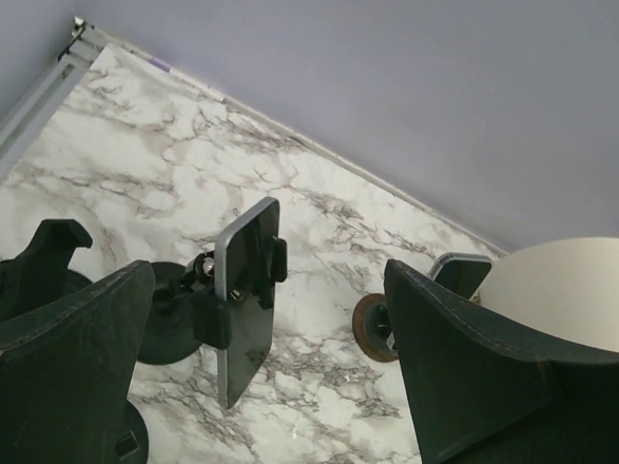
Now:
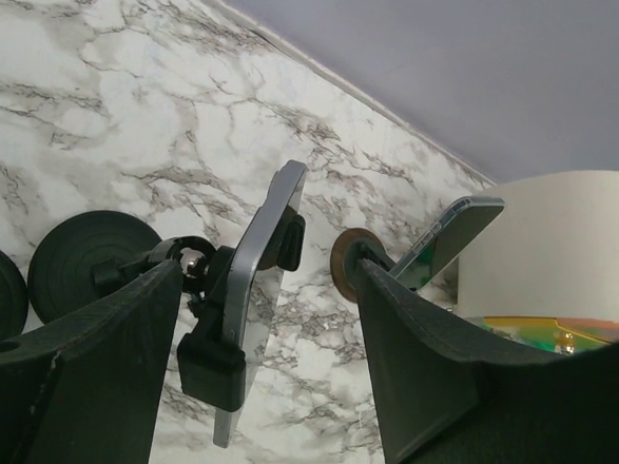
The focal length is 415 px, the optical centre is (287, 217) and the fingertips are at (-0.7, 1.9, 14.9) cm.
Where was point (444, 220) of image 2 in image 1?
[435, 271]
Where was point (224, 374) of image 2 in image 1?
[212, 311]
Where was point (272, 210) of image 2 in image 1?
[246, 216]
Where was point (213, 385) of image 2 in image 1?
[205, 320]
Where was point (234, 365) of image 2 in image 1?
[220, 309]
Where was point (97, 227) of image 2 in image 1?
[160, 272]
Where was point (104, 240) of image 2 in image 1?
[165, 283]
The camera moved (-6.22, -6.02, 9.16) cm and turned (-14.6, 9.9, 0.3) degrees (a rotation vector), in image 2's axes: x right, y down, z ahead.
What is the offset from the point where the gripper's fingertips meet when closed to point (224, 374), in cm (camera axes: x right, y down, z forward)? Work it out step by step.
Match in image 1: (212, 311)
Lens distortion: small
Without the rotation = (212, 311) rotated by (14.6, -9.9, -0.3) degrees = (138, 206)
Disparity in y = 206 - 374 = -168 px
Pixels from centre = 206 - 217 = -11 px
Depth = (focal length * move down - pixels from centre * move ahead) / disparity = (415 * (-6.02) - (-11) * 9.16) / (-168) = (-2498.3 - (-100.76)) / (-168) = -2397.54 / (-168) = 14.3 cm
Right of the camera = (x - centre x) * depth / focal length = (224 - 287) * 14.3 / 415 = -2.2 cm
Down from the camera = (y - centre y) * depth / focal length = (374 - 217) * 14.3 / 415 = 5.4 cm
Offset = (right, down, depth) - fingertips = (-2.2, 5.4, 14.3) - (-0.7, 1.9, 14.9) = (-1.5, 3.5, -0.6) cm
Would closing now pinch that exact spot? no
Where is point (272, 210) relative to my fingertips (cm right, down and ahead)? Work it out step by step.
Match in image 1: (246, 216)
Lens distortion: small
Without the rotation = (246, 216) rotated by (14.6, -9.9, -0.3) degrees = (168, 106)
Disparity in x = 168 - 272 = -104 px
Pixels from centre = 168 - 287 = -119 px
Depth = (focal length * move right - pixels from centre * move ahead) / disparity = (415 * (-6.22) - (-119) * 9.16) / (-104) = (-2581.3 - (-1090.04)) / (-104) = -1491.26 / (-104) = 14.3 cm
Right of the camera = (x - centre x) * depth / focal length = (272 - 287) * 14.3 / 415 = -0.5 cm
Down from the camera = (y - centre y) * depth / focal length = (210 - 217) * 14.3 / 415 = -0.2 cm
Offset = (right, down, depth) - fingertips = (-0.5, -0.2, 14.3) - (-0.7, 1.9, 14.9) = (0.2, -2.1, -0.6) cm
Would closing now pinch that exact spot? no
